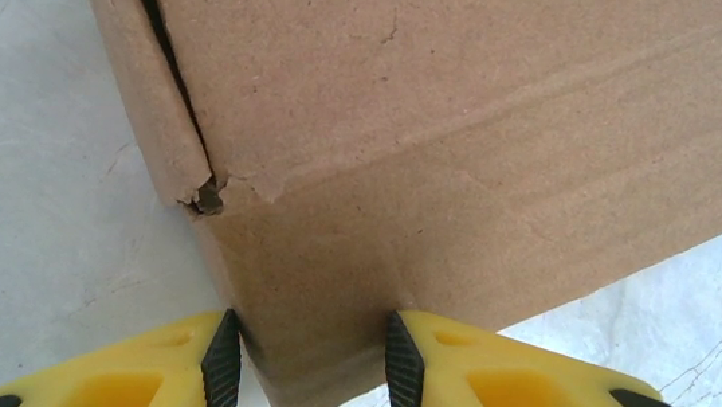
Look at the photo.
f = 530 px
end effector tip to the brown cardboard near (456, 34) distance	6.0 centimeters
